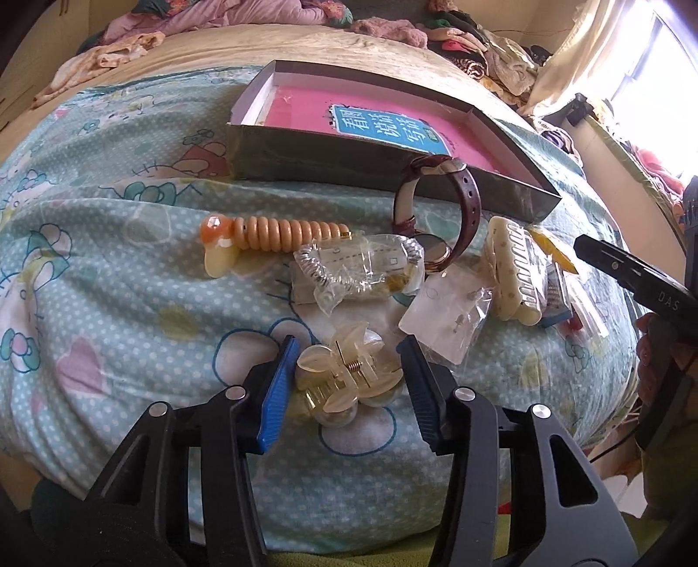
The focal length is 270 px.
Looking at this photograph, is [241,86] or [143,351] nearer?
[143,351]

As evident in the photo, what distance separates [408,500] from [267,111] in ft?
1.066

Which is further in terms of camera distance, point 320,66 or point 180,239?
point 320,66

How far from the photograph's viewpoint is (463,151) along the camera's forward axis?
26.5 cm

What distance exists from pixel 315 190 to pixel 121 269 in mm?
129

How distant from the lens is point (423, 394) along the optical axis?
82 millimetres

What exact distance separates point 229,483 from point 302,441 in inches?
2.43

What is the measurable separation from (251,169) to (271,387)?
13.6 centimetres

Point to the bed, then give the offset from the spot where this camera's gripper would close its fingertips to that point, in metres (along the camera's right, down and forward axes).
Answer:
(131,305), offset (-0.108, -0.021, -0.030)

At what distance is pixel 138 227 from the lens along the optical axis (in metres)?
0.115

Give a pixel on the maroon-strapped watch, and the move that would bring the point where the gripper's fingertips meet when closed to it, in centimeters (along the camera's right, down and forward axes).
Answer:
(441, 214), offset (6.8, -8.2, 5.7)

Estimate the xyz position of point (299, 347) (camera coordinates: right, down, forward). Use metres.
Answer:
(-0.022, 0.031, 0.116)

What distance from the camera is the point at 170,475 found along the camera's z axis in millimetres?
43

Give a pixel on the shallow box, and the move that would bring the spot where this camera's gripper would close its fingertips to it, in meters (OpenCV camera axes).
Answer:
[384, 153], offset (0.023, -0.114, 0.026)

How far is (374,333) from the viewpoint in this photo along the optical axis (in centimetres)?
11.9

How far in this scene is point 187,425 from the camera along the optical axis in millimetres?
61

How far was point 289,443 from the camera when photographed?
97mm

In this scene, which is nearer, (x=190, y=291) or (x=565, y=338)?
(x=190, y=291)

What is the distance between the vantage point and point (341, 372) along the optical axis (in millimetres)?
105

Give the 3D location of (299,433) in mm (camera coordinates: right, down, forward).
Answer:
(-21, 66, 100)
